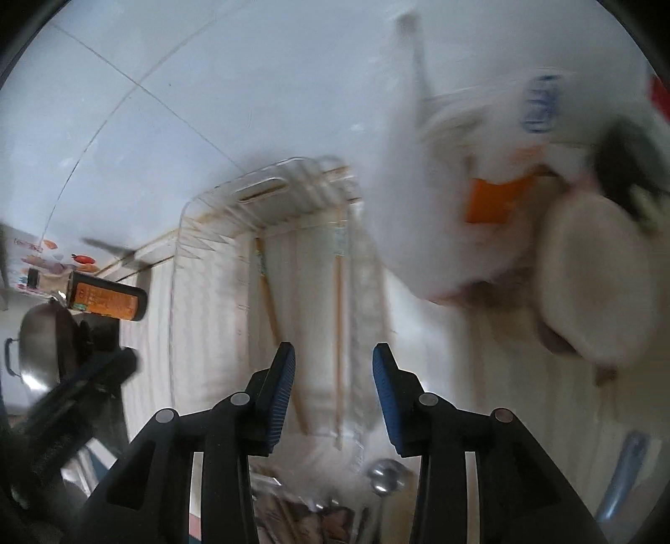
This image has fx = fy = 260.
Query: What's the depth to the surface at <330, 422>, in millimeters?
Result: 235 mm
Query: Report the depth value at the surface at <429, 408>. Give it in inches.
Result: 2.8 in
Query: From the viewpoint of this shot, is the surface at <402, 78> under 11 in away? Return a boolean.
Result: true
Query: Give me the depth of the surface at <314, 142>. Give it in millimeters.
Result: 184 mm
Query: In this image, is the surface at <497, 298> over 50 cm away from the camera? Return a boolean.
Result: false
